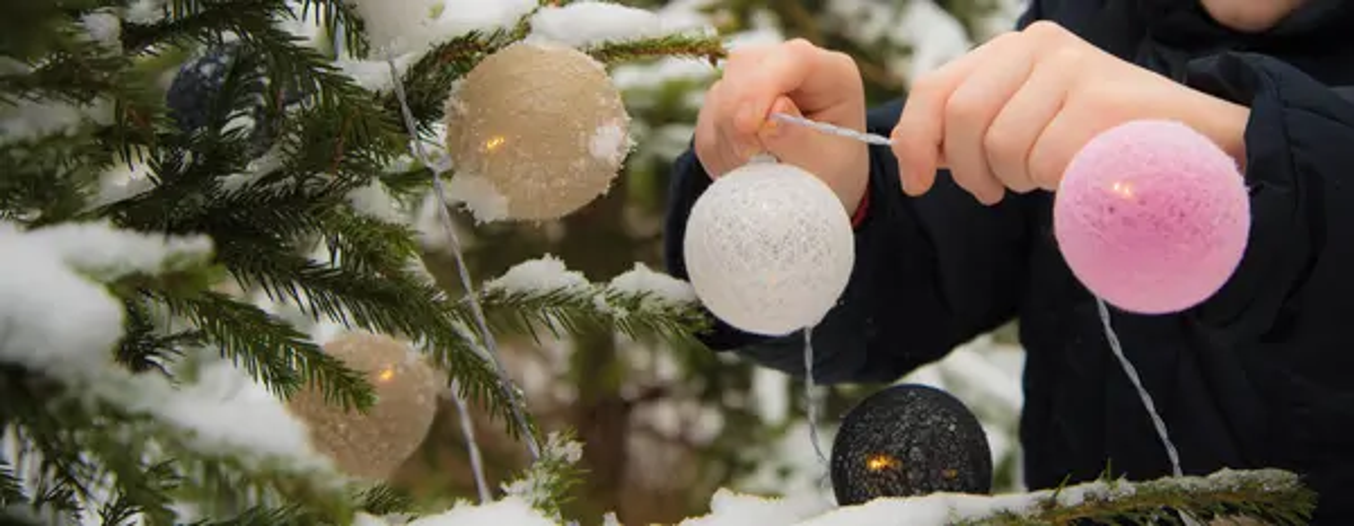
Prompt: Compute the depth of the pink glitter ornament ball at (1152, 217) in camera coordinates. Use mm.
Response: 607

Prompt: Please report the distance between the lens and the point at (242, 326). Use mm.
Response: 601

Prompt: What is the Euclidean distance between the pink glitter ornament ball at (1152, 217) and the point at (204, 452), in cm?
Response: 30.1

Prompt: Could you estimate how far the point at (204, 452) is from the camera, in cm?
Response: 51.0

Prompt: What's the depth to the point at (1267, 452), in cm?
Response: 81.0

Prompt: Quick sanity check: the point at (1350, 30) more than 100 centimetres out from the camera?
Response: no

